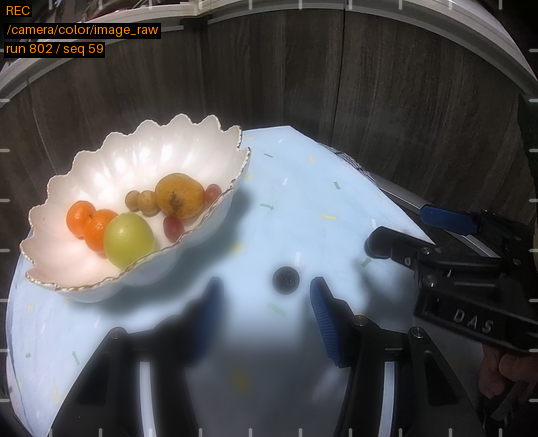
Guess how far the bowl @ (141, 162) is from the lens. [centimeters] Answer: approx. 25.9 centimetres
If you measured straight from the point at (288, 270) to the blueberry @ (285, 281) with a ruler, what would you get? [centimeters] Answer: approx. 0.9 centimetres
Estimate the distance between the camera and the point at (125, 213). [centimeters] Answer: approx. 14.5 centimetres
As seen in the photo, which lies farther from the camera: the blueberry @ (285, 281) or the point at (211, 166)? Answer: the point at (211, 166)
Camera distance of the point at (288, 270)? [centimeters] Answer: approx. 15.7 centimetres
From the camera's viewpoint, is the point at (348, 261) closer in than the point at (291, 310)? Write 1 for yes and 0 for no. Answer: 0
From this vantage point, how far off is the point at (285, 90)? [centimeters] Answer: approx. 35.2 centimetres
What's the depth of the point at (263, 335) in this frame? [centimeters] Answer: approx. 13.2 centimetres
